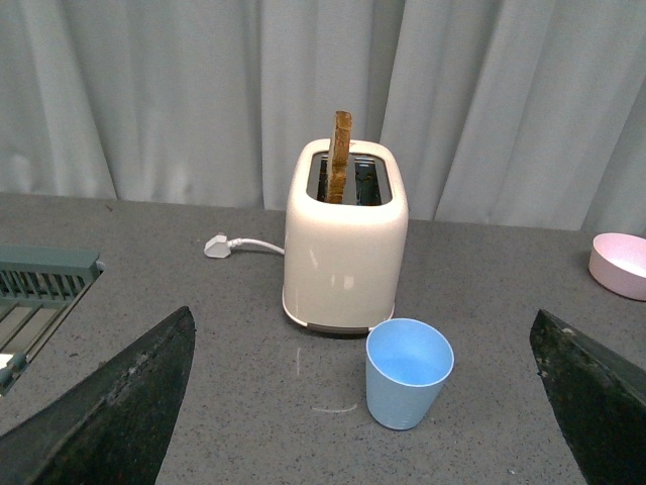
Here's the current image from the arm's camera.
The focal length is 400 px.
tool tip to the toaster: 30.2 cm
